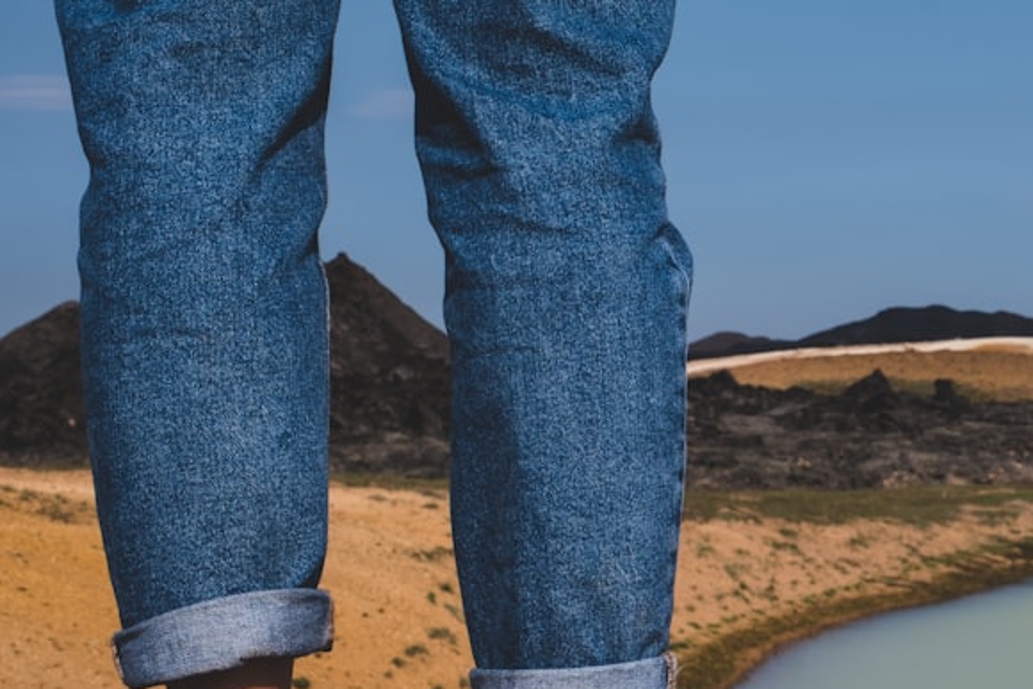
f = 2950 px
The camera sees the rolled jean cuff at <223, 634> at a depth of 1.32 m.
